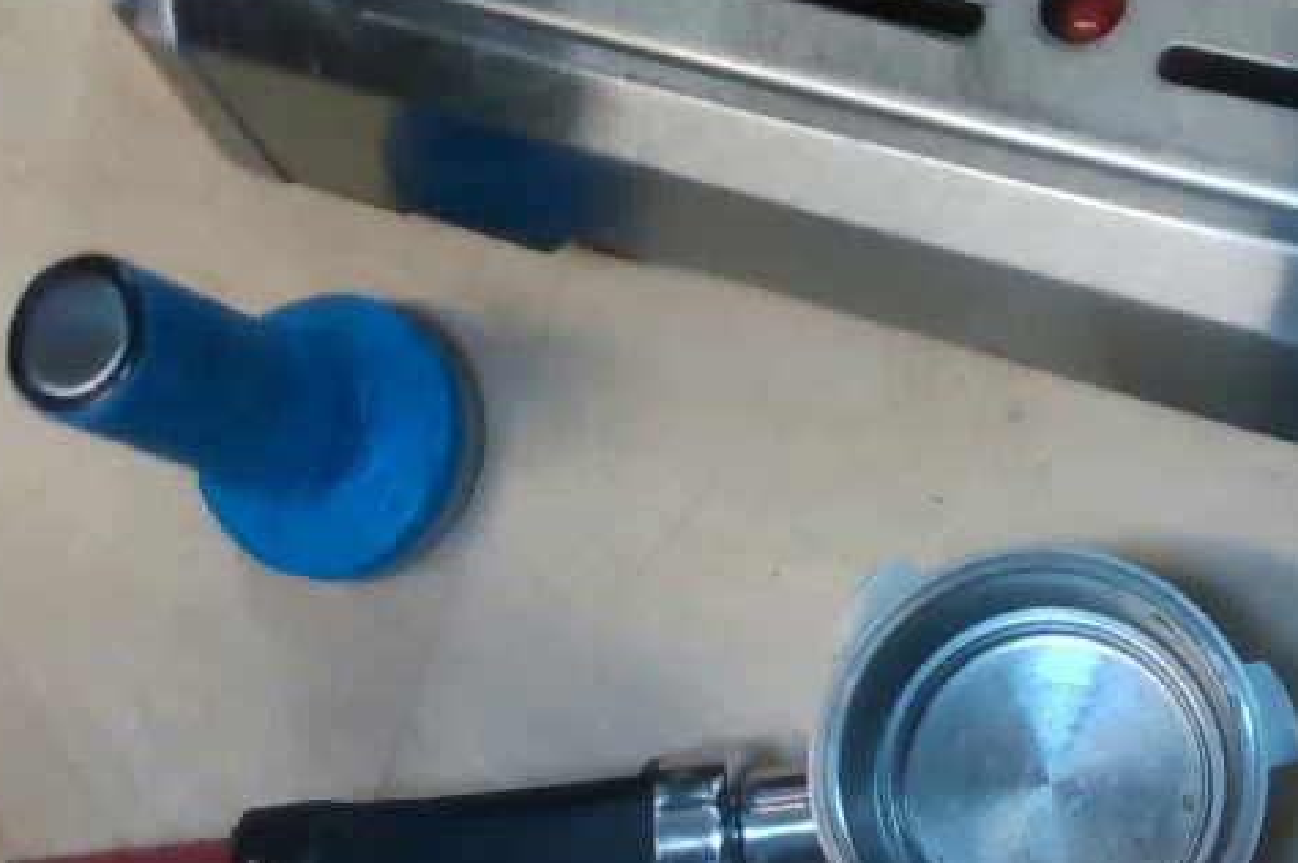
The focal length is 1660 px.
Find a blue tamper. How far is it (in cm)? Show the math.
Location: (315, 438)
Opposite edges: (14, 386), (481, 460)
Size in the image = √((481 − 14)² + (460 − 386)²) = 473 px
True size ≈ 7.5 cm
Distance = focal length × true size ÷ size in the image = 1660 × 7.5 ÷ 473 = 26.3 cm
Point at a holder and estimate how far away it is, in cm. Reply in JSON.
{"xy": [1053, 782], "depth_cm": 23.4}
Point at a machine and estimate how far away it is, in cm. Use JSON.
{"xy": [1053, 195], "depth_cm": 21.2}
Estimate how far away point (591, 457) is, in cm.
28.6
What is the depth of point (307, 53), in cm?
25.1
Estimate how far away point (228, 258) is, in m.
0.316
